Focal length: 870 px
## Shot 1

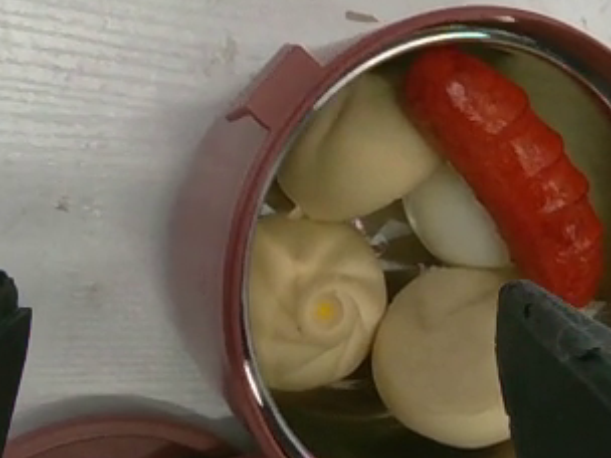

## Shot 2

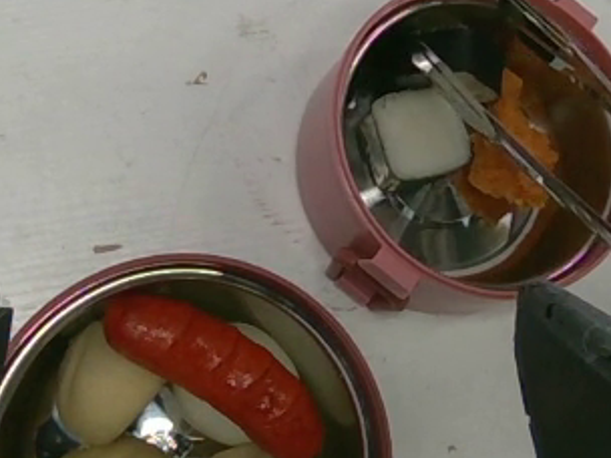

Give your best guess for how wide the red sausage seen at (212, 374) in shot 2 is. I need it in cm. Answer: 2.7cm
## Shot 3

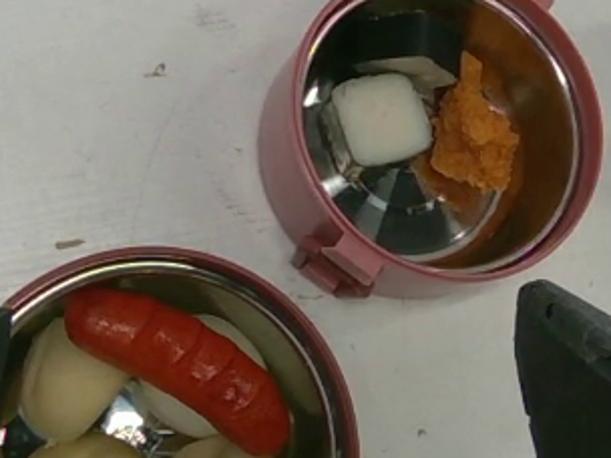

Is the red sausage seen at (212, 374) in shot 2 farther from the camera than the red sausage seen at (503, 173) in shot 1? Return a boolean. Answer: True
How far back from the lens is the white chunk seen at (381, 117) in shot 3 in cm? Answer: 40.2cm
